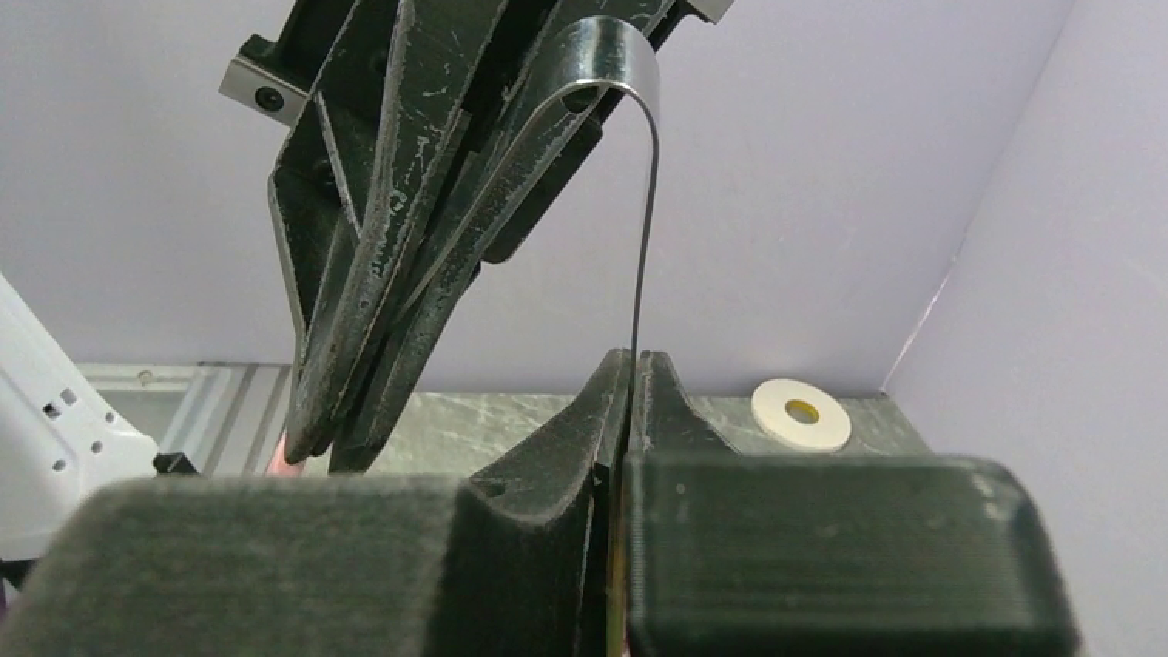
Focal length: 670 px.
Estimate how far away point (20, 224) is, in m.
0.556
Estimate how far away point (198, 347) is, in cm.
64.8
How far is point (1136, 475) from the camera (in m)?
0.585
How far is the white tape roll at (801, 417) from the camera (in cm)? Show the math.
Physical size ≈ 11.9 cm
Edge pixels: (755, 393), (848, 440)
Apparent size = √((848 - 755)² + (440 - 393)²) = 104 px
Depth = focal length × physical size / apparent size = 670 × 11.9 / 104 = 76.7 cm
